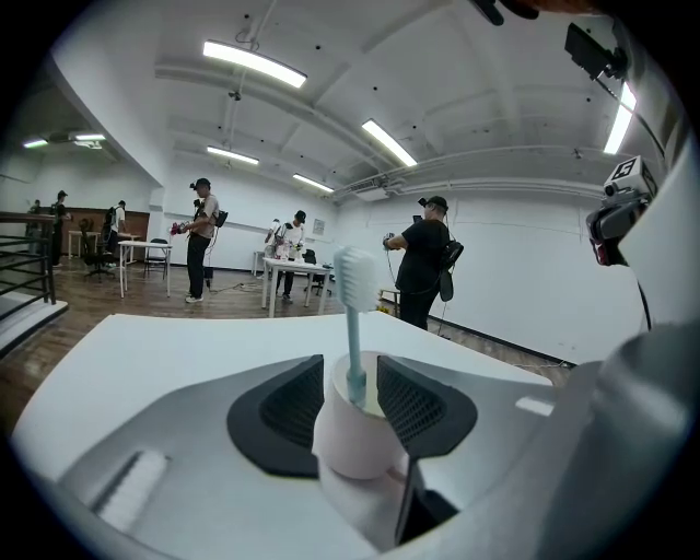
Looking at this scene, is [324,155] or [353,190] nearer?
[324,155]

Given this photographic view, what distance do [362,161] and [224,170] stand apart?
382.9 cm

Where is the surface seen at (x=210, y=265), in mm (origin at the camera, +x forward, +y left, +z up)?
(3913, 3936, 324)

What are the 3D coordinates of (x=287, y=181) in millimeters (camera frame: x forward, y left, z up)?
(4507, 1881, 2957)

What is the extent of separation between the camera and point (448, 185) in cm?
261.4

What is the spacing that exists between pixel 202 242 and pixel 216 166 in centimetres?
346.0

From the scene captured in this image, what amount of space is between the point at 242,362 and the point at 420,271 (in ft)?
4.491

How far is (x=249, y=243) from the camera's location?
4.549 metres

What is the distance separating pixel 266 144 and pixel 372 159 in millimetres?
2626

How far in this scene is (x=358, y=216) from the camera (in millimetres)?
5249

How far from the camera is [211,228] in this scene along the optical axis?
5.953ft

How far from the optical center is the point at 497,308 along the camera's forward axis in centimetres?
238.6

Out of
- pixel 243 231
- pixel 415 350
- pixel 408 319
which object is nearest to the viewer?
pixel 415 350

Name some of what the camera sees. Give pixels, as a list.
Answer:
- pale cup (353, 436)
- light-blue toothbrush (353, 316)

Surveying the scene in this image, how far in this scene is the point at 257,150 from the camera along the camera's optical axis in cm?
310.0

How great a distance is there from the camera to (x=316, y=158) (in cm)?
369.1

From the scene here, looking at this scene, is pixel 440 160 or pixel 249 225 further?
pixel 249 225

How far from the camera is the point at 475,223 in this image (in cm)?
273.0
